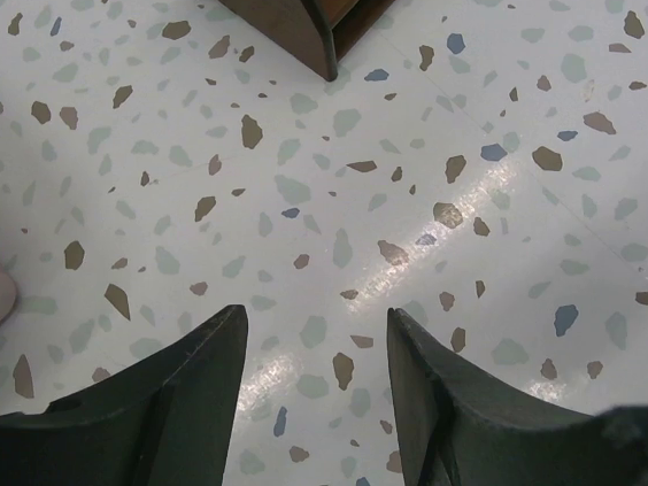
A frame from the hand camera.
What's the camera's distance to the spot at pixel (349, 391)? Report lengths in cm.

~25.4 centimetres.

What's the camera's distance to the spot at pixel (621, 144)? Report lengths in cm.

~26.5 centimetres.

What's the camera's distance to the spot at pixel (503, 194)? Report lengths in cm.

~26.8 centimetres.

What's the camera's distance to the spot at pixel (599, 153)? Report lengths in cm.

~26.6 centimetres.

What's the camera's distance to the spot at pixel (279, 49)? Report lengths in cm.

~31.1 centimetres.

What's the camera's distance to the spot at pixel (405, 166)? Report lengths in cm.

~28.0 centimetres.

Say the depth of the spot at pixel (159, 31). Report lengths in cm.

~32.7 centimetres.

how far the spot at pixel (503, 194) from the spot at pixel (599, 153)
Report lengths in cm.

~6.4 centimetres.

